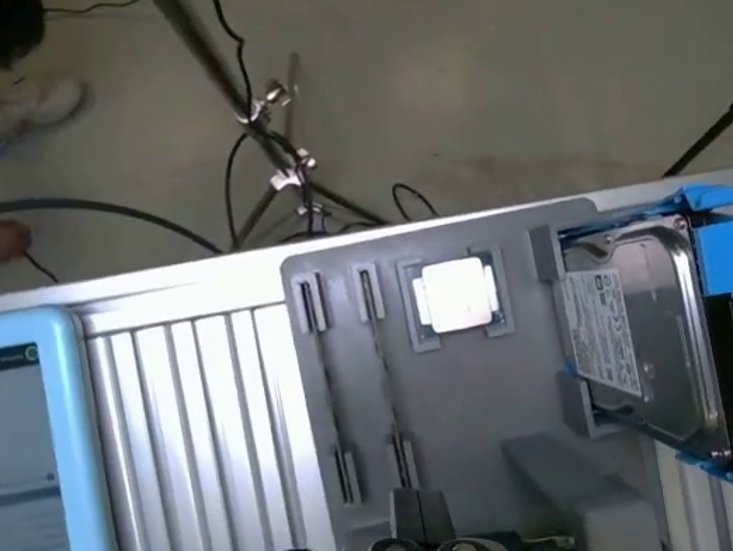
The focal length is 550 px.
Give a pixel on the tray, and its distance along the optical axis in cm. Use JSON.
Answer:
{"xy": [485, 404], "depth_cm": 35.1}

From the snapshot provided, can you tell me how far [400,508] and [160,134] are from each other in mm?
1246

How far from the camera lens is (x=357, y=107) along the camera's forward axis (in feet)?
4.037

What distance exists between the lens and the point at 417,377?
0.350 meters

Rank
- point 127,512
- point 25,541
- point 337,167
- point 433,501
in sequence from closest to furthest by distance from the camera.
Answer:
point 433,501 → point 25,541 → point 127,512 → point 337,167

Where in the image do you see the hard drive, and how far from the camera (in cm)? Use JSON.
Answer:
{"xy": [653, 333], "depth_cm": 23.5}

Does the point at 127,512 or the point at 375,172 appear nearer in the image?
the point at 127,512

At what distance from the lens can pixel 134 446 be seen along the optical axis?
356mm

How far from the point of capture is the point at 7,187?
1.218 meters

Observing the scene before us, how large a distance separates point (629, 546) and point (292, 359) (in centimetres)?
21.9

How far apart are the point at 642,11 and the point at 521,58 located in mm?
300

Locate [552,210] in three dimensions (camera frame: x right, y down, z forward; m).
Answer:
(0.120, -0.042, 0.356)

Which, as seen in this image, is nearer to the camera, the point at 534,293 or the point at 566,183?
the point at 534,293

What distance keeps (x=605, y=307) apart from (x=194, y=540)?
292mm

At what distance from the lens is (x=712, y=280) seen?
0.661 feet

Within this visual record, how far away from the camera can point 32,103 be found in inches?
48.31

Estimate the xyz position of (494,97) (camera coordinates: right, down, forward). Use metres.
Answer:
(0.286, -0.394, 1.238)

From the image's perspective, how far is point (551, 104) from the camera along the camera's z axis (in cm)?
123.8

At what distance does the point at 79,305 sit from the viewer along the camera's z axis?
0.361m
